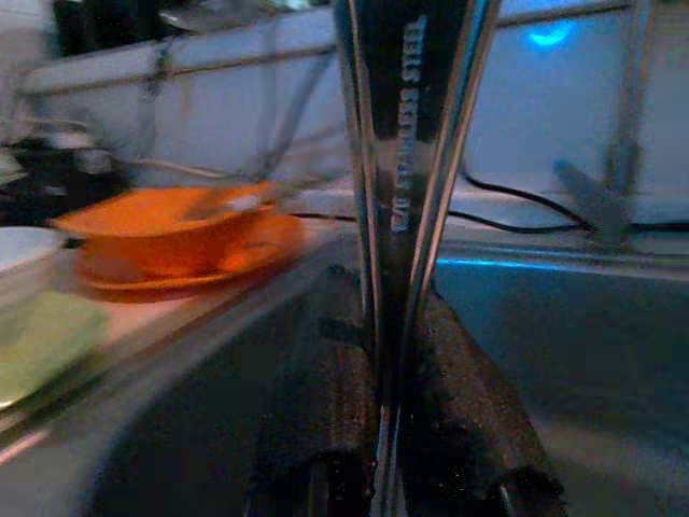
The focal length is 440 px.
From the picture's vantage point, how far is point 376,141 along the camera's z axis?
2.74 inches

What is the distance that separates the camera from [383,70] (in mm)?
67

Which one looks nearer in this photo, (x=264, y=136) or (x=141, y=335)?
(x=141, y=335)

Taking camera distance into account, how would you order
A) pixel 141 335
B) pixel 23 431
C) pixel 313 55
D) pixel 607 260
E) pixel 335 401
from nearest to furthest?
1. pixel 335 401
2. pixel 23 431
3. pixel 141 335
4. pixel 607 260
5. pixel 313 55

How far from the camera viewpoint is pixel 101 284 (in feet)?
1.161

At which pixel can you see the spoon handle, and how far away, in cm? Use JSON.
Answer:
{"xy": [405, 162], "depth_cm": 6.9}

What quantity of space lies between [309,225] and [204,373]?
10.21 inches

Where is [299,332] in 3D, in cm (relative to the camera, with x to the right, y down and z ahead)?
(-0.7, 1.3, 7.3)

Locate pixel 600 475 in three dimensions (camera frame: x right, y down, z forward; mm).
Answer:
(211, 181, 351)

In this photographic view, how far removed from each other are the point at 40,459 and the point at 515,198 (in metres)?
0.408

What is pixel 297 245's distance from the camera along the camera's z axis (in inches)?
16.62

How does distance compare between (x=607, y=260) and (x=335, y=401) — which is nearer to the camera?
(x=335, y=401)

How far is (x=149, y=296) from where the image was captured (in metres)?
0.351

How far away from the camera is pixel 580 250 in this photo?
0.359 metres

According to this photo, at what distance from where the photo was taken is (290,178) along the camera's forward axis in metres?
0.524

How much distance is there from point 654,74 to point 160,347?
437 mm

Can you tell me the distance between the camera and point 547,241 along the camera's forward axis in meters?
0.390

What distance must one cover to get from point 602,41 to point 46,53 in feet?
2.774
